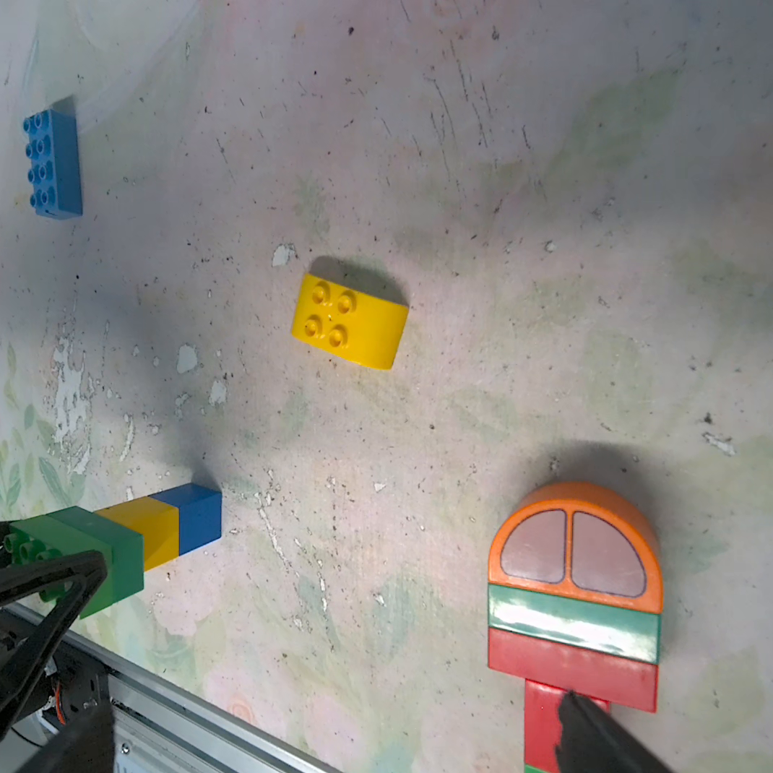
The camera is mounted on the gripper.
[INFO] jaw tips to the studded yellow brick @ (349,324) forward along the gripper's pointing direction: 18 centimeters.
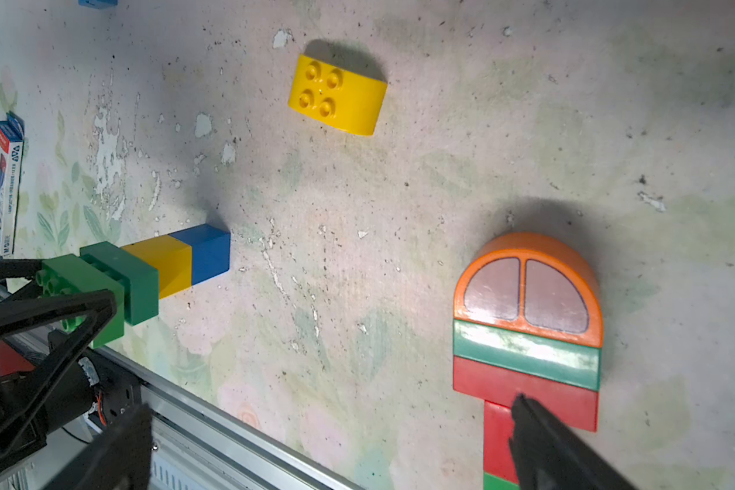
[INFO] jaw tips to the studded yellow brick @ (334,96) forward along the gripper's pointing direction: 17 centimeters.
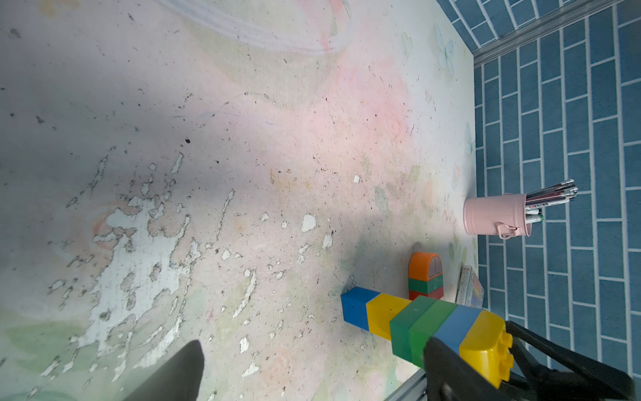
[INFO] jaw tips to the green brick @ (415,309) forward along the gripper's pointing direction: 10 centimeters.
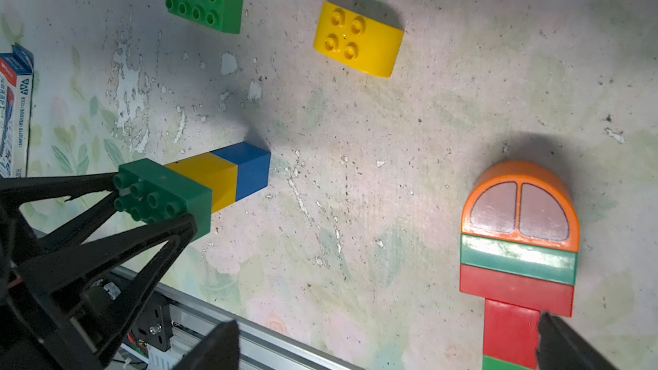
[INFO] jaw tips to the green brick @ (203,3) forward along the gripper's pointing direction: 23 centimeters.
